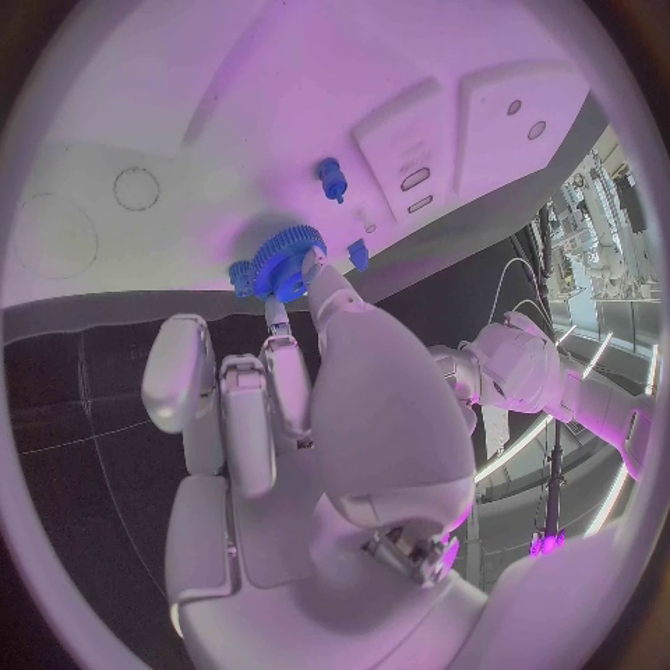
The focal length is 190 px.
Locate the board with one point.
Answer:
[166, 113]

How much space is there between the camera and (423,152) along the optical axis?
0.09m

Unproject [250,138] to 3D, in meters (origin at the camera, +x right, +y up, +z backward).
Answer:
(-0.035, 0.071, -0.063)

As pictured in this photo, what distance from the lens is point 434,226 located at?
21.8 cm

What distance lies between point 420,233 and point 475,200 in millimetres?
84

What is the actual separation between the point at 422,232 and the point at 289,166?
21.2 cm

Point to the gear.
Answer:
[284,261]

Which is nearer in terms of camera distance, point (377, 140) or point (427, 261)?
point (377, 140)

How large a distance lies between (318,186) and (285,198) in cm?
2.3

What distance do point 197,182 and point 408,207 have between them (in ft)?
0.53

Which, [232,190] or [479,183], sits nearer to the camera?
[232,190]

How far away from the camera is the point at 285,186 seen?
98 mm

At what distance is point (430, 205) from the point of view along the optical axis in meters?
0.15

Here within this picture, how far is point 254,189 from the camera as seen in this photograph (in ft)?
0.30

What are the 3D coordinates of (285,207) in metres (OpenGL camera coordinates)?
(-0.029, 0.070, -0.115)

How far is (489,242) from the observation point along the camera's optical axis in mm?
372

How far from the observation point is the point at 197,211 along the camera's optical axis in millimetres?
84

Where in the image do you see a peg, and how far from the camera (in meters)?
[330, 177], 0.092 meters

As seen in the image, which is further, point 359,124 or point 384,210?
point 384,210

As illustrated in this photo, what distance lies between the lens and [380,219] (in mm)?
171
